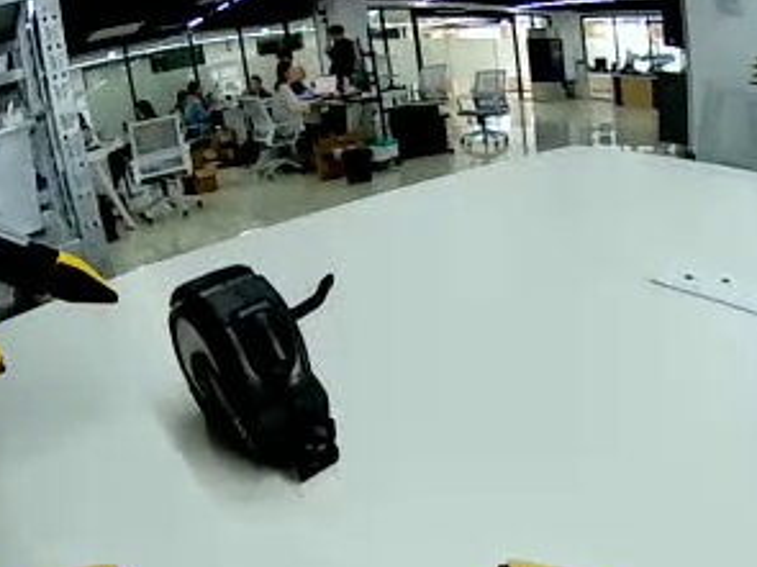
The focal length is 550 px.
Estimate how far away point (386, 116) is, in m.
4.742
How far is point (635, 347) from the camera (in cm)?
29.1
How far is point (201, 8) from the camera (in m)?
4.977
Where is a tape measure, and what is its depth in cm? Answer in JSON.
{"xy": [247, 360], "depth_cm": 23.8}
